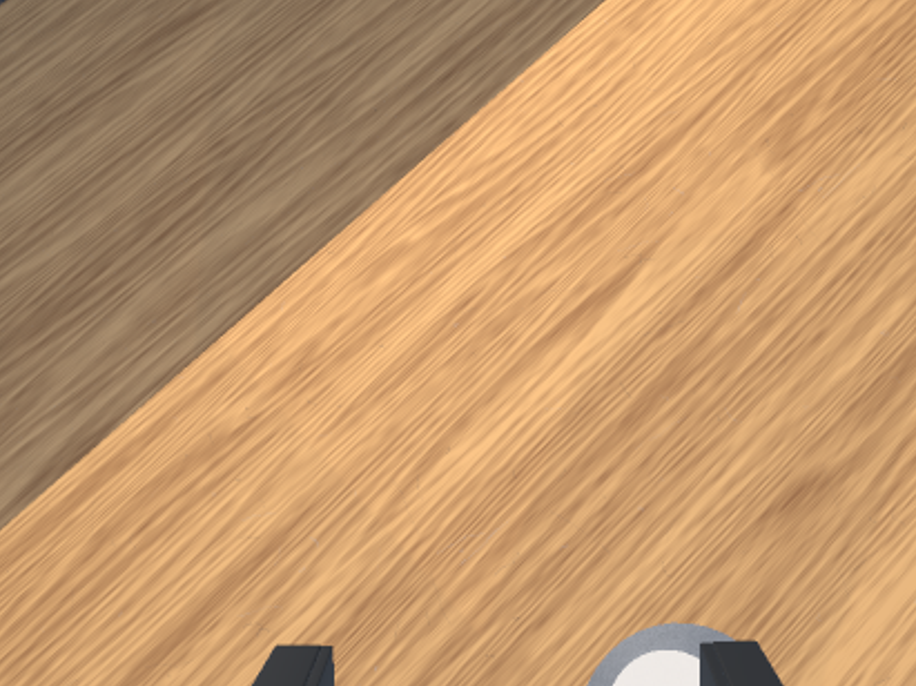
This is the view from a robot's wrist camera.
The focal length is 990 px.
* **gripper line to the spot at (551, 246), vertical (wrist cam):** 2.4 centimetres up
* **forward gripper travel left to the spot at (551, 246):** 36.5 centimetres
* **the spot at (743, 87) from fingertips, gripper axes:** 11.6 centimetres right, 10.2 centimetres up, 39.5 centimetres forward
* **left/right shift for the spot at (551, 246):** 1.7 centimetres right
* **fingers to the spot at (865, 459) forward along the gripper's pointing direction:** 27.4 centimetres
